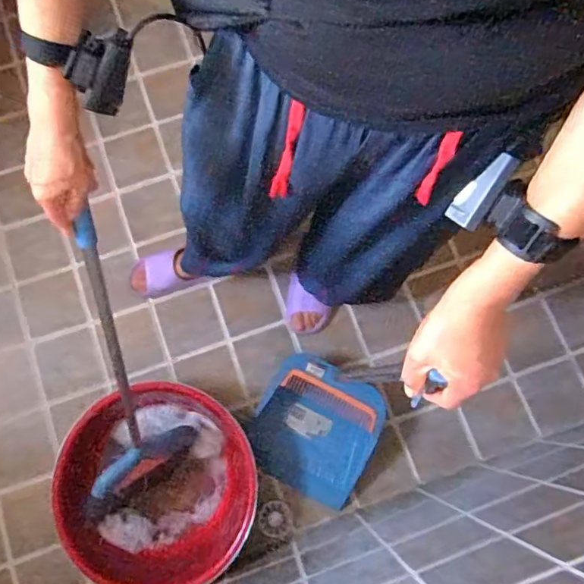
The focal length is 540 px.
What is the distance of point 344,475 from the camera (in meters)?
1.132

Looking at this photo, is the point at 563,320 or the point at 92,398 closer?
the point at 92,398

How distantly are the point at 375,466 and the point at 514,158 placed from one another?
849mm

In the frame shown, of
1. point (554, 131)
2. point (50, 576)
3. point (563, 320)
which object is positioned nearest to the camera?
point (554, 131)

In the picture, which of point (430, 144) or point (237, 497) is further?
point (237, 497)

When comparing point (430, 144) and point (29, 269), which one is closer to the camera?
point (430, 144)

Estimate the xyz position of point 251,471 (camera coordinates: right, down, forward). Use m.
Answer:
(-0.083, 0.354, 1.073)

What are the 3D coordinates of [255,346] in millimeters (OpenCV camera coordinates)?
(-91, 129, 1290)

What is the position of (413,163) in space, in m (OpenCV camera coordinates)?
(0.107, -0.115, 0.481)

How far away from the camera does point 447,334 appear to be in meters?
0.468

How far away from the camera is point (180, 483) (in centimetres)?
114.1

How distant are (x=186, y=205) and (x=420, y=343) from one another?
0.446m

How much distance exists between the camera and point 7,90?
4.194 ft

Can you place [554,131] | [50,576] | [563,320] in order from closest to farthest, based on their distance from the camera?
1. [554,131]
2. [50,576]
3. [563,320]

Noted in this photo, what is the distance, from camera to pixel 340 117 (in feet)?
1.418

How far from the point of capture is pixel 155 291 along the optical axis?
1175 millimetres

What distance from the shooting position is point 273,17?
0.356 meters

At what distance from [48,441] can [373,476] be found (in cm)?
72.0

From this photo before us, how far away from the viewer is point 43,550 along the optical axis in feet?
3.657

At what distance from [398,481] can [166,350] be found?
0.594 meters

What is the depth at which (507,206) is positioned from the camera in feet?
1.419

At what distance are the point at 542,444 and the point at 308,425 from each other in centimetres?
48.8

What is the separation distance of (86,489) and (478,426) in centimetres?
84.9
